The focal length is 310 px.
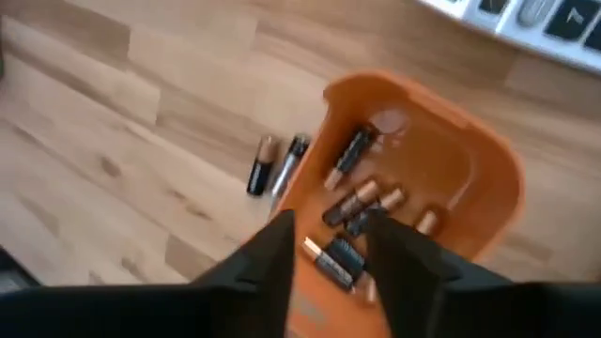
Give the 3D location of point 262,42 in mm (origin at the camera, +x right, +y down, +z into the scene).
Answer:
(-33, -95, 228)

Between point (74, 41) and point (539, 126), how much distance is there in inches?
16.56

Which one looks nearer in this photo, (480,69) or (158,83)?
(480,69)

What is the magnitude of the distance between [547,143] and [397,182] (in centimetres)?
8.3

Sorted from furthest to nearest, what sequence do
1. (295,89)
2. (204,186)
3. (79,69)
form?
(79,69) > (204,186) > (295,89)

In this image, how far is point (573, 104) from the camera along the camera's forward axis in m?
0.158

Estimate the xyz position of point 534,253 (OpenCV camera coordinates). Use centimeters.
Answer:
(13.4, 4.9, 17.8)

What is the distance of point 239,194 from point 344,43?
0.147 metres

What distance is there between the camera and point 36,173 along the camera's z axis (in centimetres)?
40.4

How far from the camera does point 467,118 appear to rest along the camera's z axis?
135mm

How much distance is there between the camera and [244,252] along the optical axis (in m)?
0.071

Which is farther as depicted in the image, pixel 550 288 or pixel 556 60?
pixel 556 60

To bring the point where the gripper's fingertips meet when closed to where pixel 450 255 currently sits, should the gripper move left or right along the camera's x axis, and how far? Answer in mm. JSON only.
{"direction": "right", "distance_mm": 23}

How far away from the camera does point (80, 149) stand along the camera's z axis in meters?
0.352

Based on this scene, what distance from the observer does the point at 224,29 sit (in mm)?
240

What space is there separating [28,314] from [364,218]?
0.606 ft

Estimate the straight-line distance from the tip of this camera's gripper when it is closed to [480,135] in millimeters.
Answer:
84

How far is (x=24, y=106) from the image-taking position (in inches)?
15.15

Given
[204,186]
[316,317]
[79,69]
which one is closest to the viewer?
[316,317]

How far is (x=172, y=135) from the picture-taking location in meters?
0.285

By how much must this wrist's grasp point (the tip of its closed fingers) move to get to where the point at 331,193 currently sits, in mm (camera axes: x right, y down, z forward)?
(7, -1, 108)

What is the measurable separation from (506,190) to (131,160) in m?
0.327

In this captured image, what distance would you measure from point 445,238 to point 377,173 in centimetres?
5.8

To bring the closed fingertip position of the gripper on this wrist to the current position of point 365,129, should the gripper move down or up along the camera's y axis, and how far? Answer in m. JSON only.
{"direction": "up", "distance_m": 0.044}

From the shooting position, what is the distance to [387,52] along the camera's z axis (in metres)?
0.192

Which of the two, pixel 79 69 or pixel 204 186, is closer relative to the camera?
pixel 204 186

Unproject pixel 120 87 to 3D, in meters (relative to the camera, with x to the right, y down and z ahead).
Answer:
(-0.187, -0.082, 0.304)
